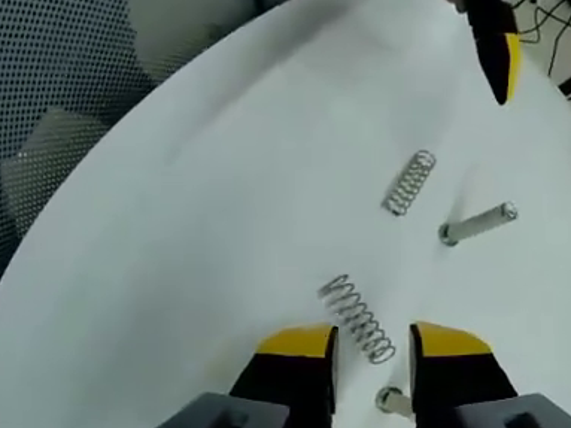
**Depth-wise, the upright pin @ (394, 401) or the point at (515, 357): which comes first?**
the upright pin @ (394, 401)

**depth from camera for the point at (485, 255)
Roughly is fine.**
200 mm

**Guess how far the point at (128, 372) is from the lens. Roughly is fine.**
130 mm

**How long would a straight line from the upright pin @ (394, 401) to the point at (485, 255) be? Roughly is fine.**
131 mm

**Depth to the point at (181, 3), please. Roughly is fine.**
176 mm

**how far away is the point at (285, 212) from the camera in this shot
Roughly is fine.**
175 mm

